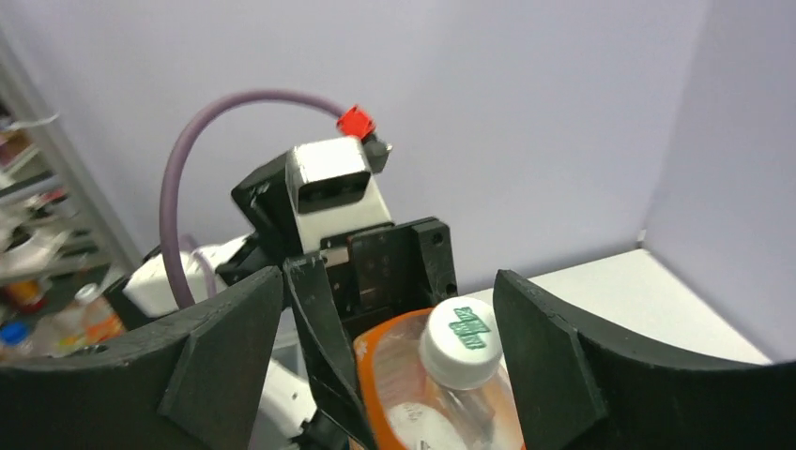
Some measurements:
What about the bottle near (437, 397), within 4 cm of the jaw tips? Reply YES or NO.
NO.
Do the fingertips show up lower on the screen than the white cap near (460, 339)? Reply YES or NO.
NO.
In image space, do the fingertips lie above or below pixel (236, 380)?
Above.
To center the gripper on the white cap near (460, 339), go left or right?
Right.
